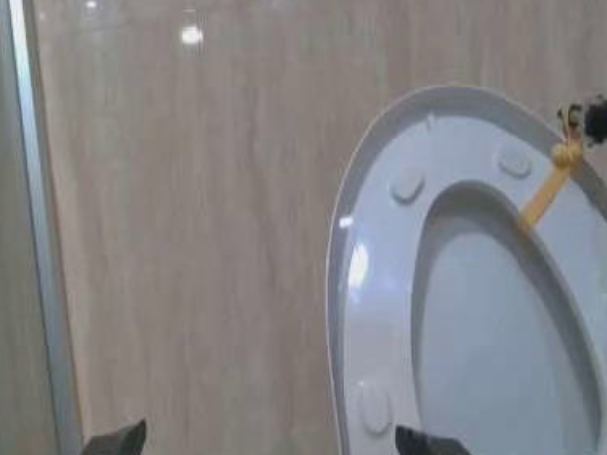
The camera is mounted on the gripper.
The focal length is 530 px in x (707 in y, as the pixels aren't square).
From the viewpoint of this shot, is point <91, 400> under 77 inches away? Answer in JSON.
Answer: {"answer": true}
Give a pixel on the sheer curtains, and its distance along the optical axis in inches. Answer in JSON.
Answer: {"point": null, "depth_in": null}
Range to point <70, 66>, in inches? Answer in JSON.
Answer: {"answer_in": 35.4}
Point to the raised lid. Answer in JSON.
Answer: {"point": [489, 317]}
